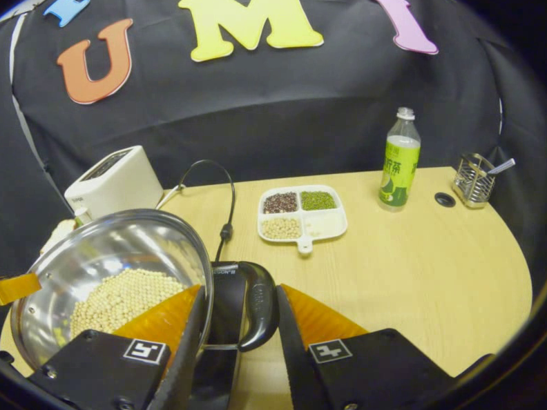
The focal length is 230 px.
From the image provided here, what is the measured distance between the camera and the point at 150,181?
0.46m

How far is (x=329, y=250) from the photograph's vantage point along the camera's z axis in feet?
1.13

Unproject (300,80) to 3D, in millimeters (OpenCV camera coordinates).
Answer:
(83, -364, 493)

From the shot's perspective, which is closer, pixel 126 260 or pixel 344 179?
pixel 126 260

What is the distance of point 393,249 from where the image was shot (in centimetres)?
32.5

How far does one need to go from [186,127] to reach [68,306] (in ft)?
1.83

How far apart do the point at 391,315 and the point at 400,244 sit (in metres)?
0.14

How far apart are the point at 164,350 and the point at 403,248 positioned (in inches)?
14.57

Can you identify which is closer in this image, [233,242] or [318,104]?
[233,242]

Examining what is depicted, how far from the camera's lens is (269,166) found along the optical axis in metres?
0.64

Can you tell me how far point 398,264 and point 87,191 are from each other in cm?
52.2

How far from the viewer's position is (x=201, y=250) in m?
0.16

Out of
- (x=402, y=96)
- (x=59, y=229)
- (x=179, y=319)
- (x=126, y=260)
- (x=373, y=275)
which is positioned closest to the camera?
(x=179, y=319)

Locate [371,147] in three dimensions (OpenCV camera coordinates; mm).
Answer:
(300, -190, 601)

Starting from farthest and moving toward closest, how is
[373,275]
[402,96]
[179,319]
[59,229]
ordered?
[402,96] → [59,229] → [373,275] → [179,319]

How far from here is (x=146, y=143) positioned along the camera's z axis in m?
0.56

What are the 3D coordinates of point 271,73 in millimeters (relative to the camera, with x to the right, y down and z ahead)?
(9, -384, 483)

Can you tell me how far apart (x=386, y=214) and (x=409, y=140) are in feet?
0.54

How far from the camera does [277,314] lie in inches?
4.51

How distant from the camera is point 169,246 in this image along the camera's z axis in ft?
0.66

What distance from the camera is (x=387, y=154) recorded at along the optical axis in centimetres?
35.5

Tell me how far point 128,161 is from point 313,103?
0.48 m

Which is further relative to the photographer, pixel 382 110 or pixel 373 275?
pixel 382 110
